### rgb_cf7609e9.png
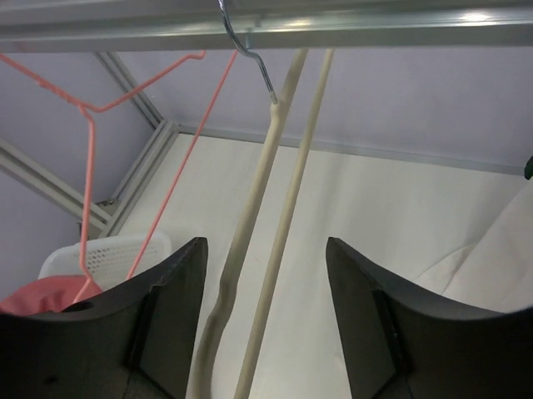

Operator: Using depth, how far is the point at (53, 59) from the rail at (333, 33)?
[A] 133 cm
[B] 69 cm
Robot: B
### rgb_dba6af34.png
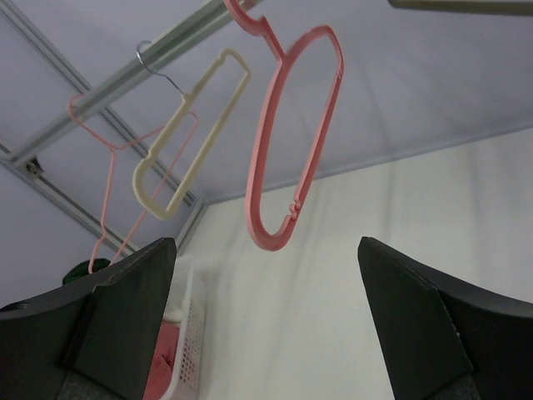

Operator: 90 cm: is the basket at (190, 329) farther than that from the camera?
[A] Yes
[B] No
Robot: B
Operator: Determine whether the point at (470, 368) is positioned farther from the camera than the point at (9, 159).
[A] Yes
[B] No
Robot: B
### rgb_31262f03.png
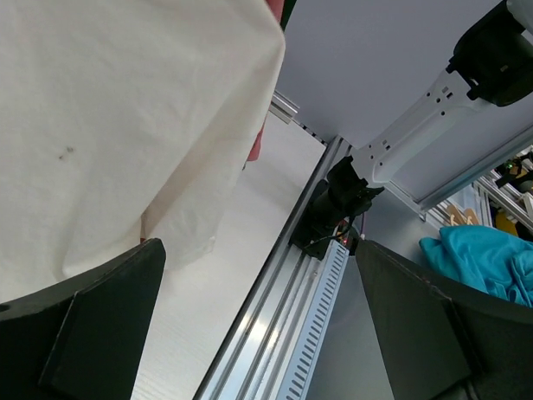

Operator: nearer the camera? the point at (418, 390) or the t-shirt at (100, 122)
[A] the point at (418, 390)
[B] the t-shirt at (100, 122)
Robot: A
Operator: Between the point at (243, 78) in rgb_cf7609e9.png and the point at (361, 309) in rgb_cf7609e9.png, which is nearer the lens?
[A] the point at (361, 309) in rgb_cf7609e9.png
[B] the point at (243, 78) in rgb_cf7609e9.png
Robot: A
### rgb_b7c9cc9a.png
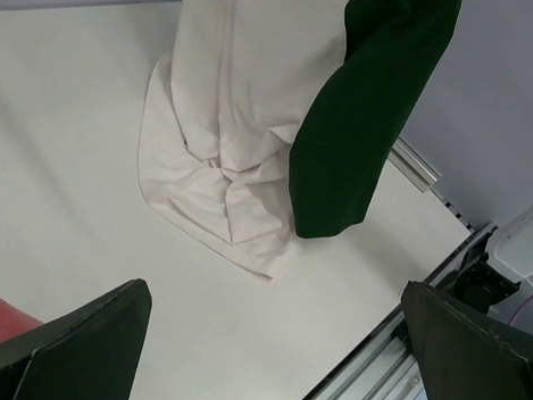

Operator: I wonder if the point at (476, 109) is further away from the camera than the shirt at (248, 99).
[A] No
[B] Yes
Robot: B
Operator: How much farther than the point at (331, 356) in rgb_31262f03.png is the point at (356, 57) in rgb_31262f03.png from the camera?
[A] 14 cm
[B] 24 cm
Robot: B
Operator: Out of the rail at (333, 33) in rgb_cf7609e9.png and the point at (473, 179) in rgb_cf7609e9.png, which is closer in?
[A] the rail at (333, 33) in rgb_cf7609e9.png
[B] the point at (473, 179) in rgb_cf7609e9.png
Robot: A
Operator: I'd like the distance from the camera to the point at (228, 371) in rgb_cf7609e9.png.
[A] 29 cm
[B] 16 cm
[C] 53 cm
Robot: C
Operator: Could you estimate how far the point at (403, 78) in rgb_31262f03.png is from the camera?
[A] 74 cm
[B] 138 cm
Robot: A
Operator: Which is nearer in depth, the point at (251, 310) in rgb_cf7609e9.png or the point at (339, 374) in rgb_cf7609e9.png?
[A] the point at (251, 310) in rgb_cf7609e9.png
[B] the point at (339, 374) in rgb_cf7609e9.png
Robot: B
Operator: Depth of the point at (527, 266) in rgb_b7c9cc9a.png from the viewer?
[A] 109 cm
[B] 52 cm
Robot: B
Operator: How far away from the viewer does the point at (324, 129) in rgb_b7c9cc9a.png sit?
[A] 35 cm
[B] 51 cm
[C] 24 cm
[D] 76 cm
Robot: B
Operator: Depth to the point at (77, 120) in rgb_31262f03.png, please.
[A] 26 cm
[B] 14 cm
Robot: A
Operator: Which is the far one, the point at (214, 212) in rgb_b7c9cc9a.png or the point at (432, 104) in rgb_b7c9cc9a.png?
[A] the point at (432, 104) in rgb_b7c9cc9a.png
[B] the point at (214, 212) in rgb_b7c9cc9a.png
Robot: A
